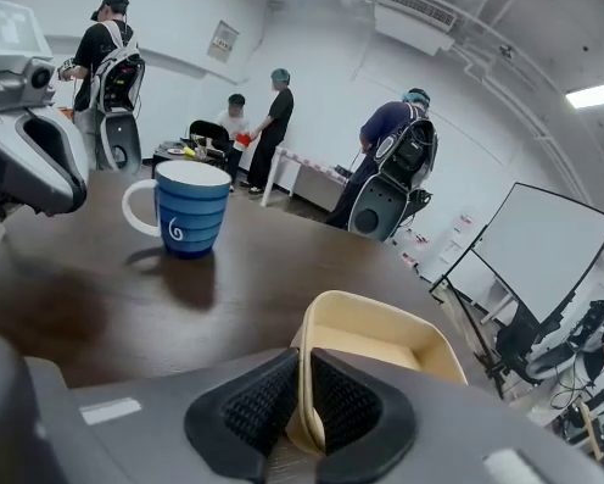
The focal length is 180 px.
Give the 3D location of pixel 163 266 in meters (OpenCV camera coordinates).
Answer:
(-0.155, 0.025, 0.179)

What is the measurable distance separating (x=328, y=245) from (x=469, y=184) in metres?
3.28

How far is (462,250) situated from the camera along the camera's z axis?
2.31 meters

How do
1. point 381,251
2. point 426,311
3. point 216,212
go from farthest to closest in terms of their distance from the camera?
point 381,251 > point 426,311 > point 216,212

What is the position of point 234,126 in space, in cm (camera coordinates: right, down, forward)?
(-91.6, -157.6, 222.3)

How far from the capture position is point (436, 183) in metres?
2.40

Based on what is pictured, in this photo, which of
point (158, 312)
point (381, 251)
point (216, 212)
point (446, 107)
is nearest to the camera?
point (158, 312)

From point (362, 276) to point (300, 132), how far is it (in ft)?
9.84

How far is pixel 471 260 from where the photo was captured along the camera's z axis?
248.2 cm

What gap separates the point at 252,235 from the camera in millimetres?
298

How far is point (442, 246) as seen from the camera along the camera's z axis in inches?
95.64

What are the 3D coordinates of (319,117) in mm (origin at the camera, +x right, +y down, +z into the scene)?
(261, -1917, 2556)

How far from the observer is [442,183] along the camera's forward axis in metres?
2.37

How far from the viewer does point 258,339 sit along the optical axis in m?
0.16

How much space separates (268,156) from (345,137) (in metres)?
1.19

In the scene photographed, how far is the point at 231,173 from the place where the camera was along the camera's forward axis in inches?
93.00

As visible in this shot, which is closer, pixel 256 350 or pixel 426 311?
pixel 256 350

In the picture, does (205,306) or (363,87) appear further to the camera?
(363,87)

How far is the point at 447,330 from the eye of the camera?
0.29m

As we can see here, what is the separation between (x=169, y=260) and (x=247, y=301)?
0.344 ft

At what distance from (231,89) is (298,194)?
2215 millimetres

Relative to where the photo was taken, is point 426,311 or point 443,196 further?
point 443,196

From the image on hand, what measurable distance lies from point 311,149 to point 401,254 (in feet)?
7.01
